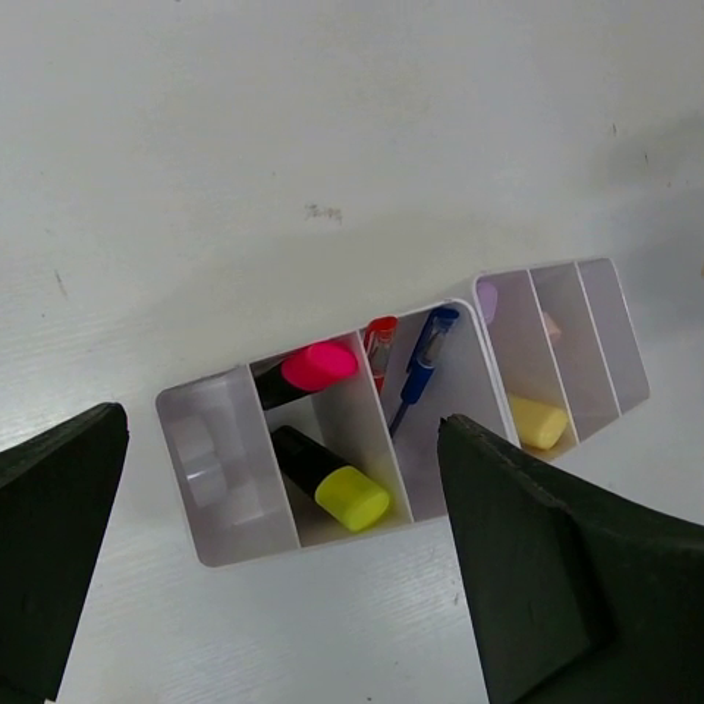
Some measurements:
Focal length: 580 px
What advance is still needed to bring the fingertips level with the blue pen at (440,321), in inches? Looking down the gripper's axis, the fingertips are behind the blue pen at (440,321) by 4.0in.
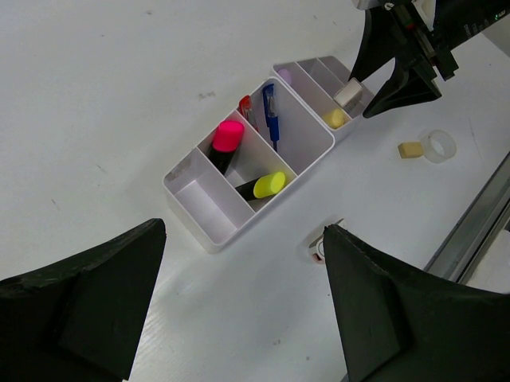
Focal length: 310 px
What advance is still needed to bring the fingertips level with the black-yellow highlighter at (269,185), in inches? Looking down the gripper's axis, the fingertips are behind the black-yellow highlighter at (269,185) by 4.8in.
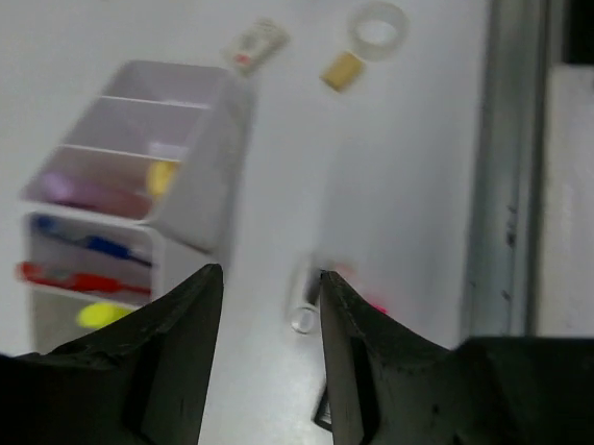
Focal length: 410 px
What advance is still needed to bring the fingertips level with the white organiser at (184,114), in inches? Looking down the gripper's axis, the fingertips are behind the white organiser at (184,114) by 7.2in.
